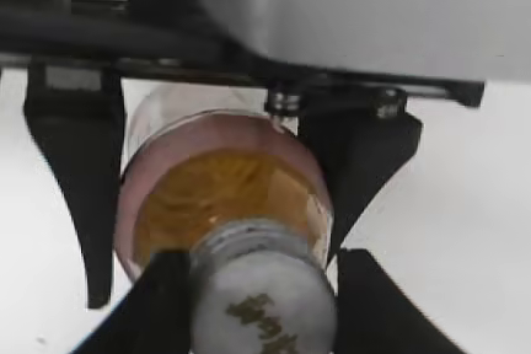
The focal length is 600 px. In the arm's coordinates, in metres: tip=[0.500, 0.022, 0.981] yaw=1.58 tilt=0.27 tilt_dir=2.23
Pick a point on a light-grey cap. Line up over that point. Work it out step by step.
Light-grey cap: at (262, 321)
Where the gripper would land: (265, 297)
Error right in the image ≈ -0.004 m
Error up in the image ≈ 0.002 m
Image right, in the arm's axes = (cos(yaw), sin(yaw)) = (cos(1.58), sin(1.58)) = (-0.009, 1.000)
Image up, in the arm's axes = (-sin(yaw), cos(yaw)) = (-1.000, -0.009)
Move = error right × image right + error up × image up = -0.004 × (-0.009, 1.000) + 0.002 × (-1.000, -0.009) = (-0.002, -0.004) m
Goal = tip + move = (0.500, 0.022) + (-0.002, -0.004) = (0.498, 0.018) m
Distance to move = √((-0.002)² + (-0.004)²) = 0.004 m
Lined up before the move (within 0.02 m)? 0.004 < 0.02, so yes
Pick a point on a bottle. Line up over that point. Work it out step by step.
Bottle: at (208, 200)
Where the gripper would land: (265, 297)
Error right in the image ≈ -0.007 m
Error up in the image ≈ 0.011 m
Image right, in the arm's axes = (cos(yaw), sin(yaw)) = (cos(1.58), sin(1.58)) = (-0.009, 1.000)
Image up, in the arm's axes = (-sin(yaw), cos(yaw)) = (-1.000, -0.009)
Move = error right × image right + error up × image up = -0.007 × (-0.009, 1.000) + 0.011 × (-1.000, -0.009) = (-0.011, -0.007) m
Goal = tip + move = (0.500, 0.022) + (-0.011, -0.007) = (0.489, 0.015) m
Distance to move = √((-0.011)² + (-0.007)²) = 0.013 m
Lined up before the move (within 0.02 m)? 0.013 < 0.02, so yes
